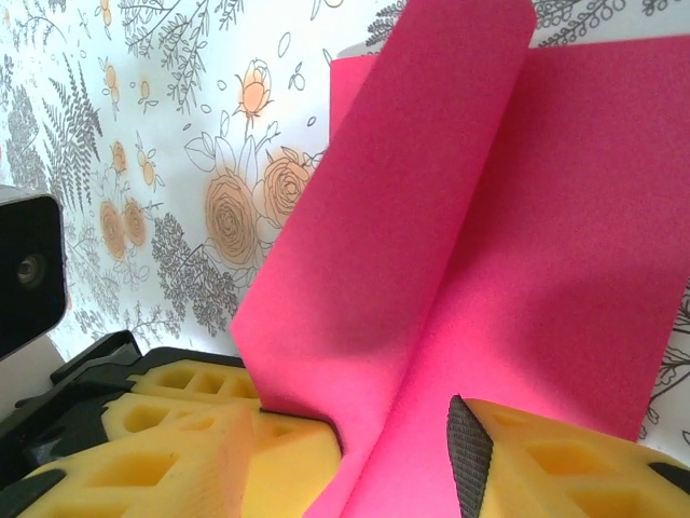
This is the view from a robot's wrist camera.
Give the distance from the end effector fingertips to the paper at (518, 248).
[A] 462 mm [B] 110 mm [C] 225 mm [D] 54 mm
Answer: [D] 54 mm
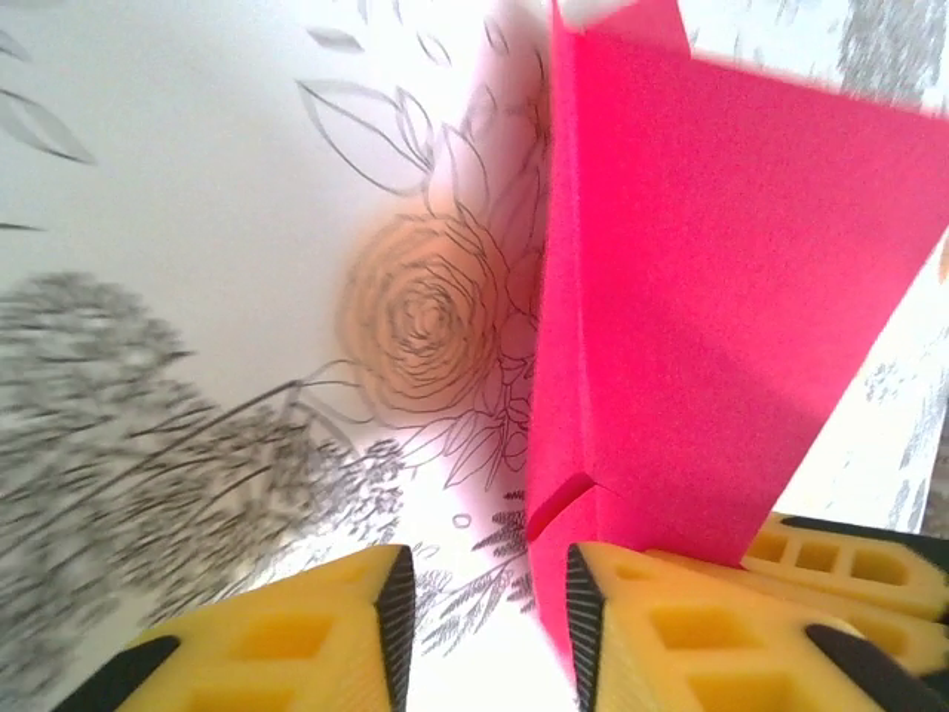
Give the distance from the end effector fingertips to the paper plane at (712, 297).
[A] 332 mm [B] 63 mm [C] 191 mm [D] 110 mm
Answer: [B] 63 mm
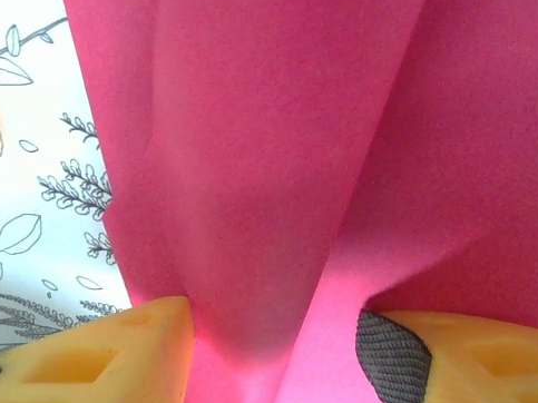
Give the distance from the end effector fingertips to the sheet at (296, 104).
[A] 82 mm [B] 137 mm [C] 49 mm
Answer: [C] 49 mm
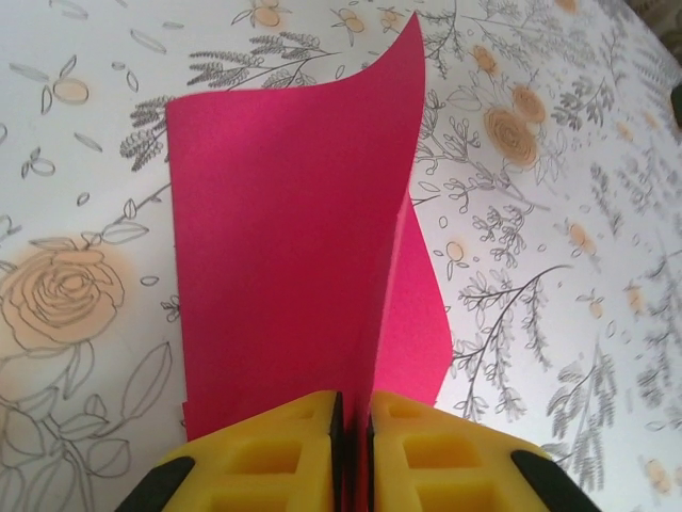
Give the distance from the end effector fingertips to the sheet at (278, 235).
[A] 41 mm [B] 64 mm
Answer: [B] 64 mm
